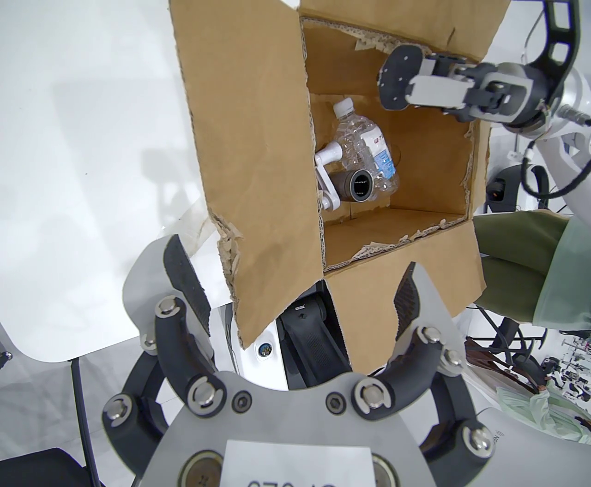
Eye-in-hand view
Question: The spot at (173, 380) — depth?
Answer: ~6.5 centimeters

Question: how much deeper in the frame is the black cylinder at (357, 184) than the spot at (76, 191)
Answer: ~9.7 centimeters

Question: Which object lies further away from the lens, the spot at (142, 376) or the spot at (198, 216)?
Answer: the spot at (198, 216)

Question: How far away from the viewer does the spot at (358, 121) sit?
Answer: ~35.8 centimeters

Question: How far does the spot at (155, 424) lie from the point of view of this shot?
Answer: ~6.5 centimeters

Question: If I'm looking through this camera, how far away is the spot at (53, 192)?
Answer: ~23.5 centimeters

Question: Distance of the spot at (358, 121) relative to the spot at (142, 376)?
Answer: ~41.6 centimeters

